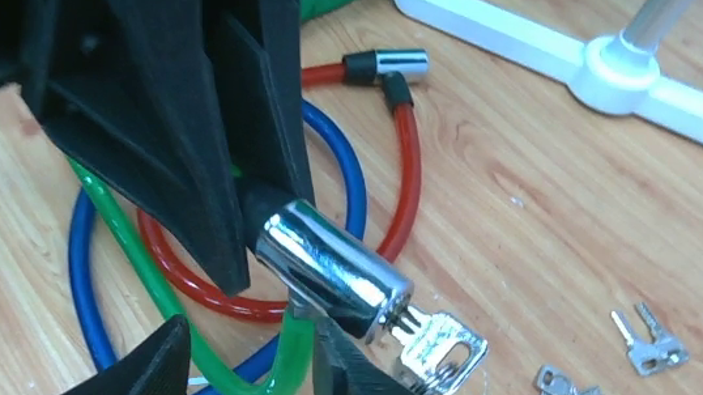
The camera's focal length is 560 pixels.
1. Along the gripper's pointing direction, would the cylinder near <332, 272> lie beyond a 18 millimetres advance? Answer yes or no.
no
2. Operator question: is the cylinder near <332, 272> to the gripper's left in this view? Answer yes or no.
no
